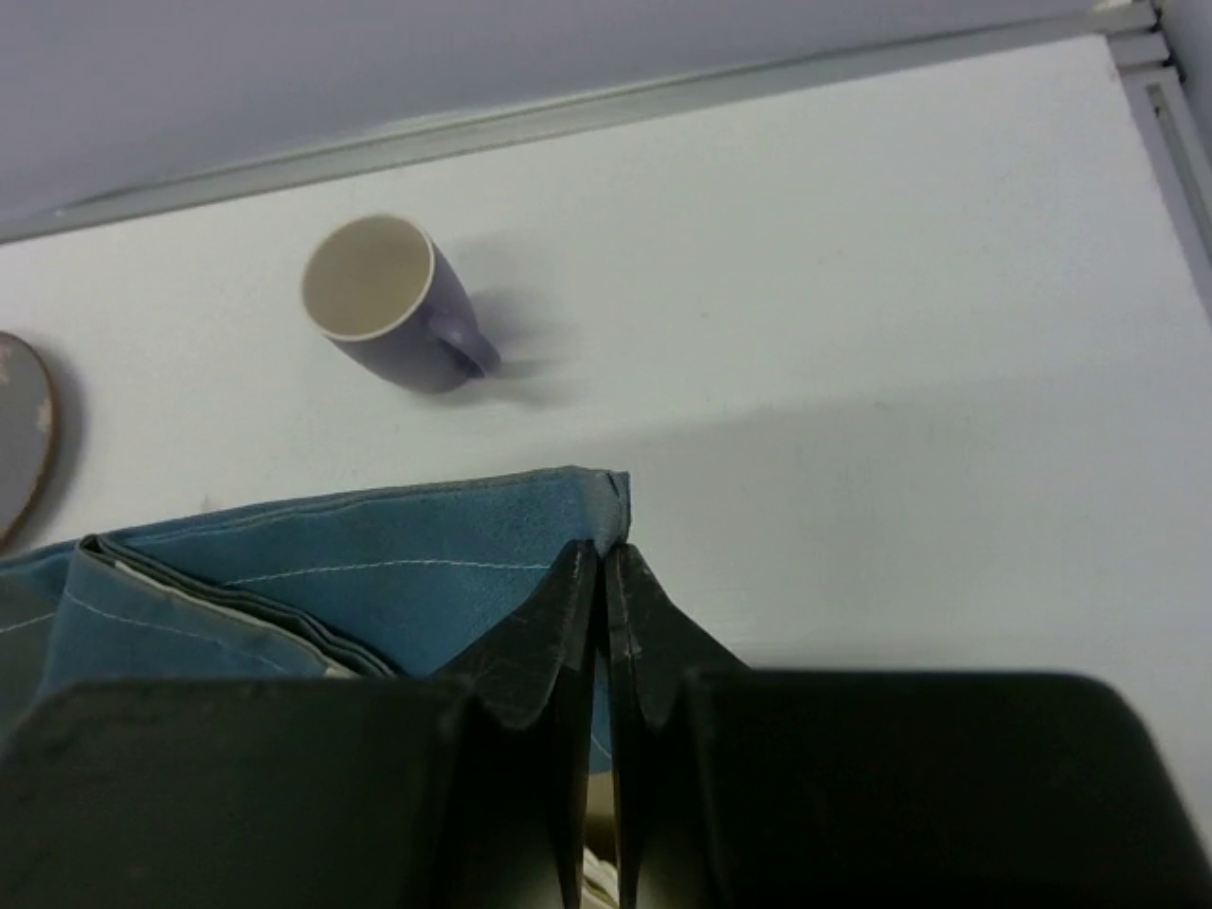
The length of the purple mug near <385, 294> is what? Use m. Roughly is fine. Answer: 0.11 metres
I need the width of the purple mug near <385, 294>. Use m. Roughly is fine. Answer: 0.07 metres
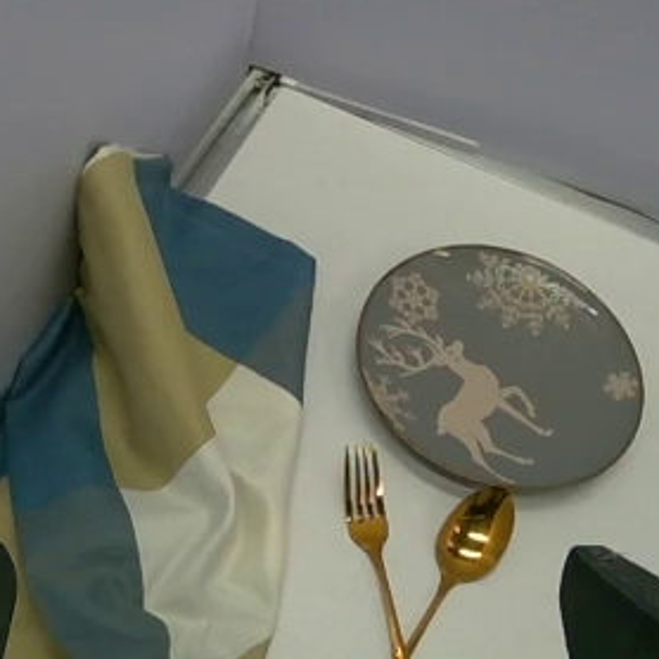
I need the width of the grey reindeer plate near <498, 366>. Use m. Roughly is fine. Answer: 0.21 metres
